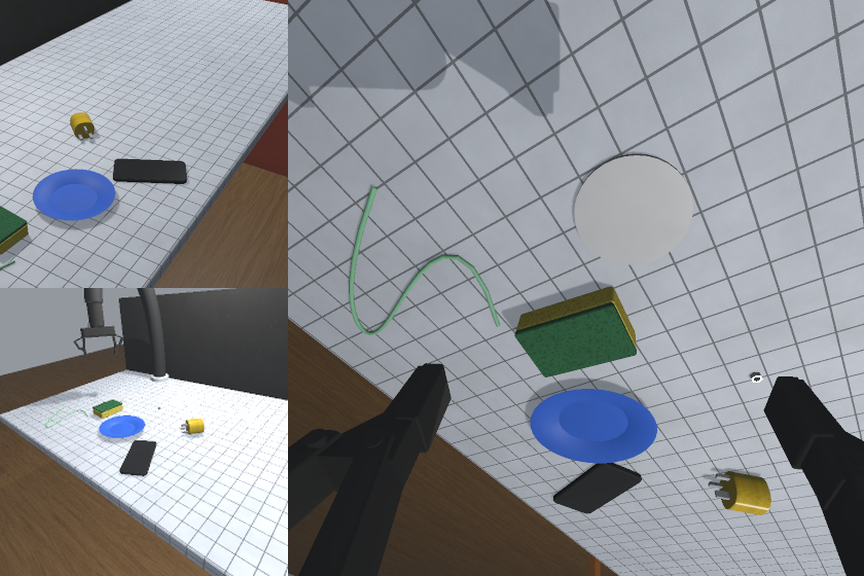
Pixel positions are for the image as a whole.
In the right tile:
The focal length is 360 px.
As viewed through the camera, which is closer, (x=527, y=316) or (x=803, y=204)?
(x=803, y=204)

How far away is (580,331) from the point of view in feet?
1.015

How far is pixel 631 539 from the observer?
625mm

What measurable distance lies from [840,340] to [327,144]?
452 millimetres

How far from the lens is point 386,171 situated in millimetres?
270

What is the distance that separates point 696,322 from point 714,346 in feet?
0.122

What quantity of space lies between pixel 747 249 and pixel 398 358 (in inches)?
14.22

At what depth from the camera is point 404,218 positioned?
292mm

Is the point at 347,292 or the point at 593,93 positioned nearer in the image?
the point at 593,93

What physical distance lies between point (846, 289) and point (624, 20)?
0.263 metres

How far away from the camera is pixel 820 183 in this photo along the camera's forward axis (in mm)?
251

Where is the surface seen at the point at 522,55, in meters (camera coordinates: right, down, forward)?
(-0.033, -0.141, 0.220)

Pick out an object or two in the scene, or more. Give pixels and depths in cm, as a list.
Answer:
- nut (756, 377): 36.0 cm
- phone (597, 487): 51.0 cm
- charger (743, 493): 44.3 cm
- plate (594, 426): 43.2 cm
- coaster (633, 209): 26.8 cm
- sponge (578, 333): 31.1 cm

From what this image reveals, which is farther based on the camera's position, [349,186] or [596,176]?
[349,186]

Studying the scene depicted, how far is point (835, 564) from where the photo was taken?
0.619m

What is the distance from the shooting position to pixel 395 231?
0.300m

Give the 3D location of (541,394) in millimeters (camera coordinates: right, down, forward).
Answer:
(-39, 121, 411)

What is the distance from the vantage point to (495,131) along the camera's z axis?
24.7 centimetres
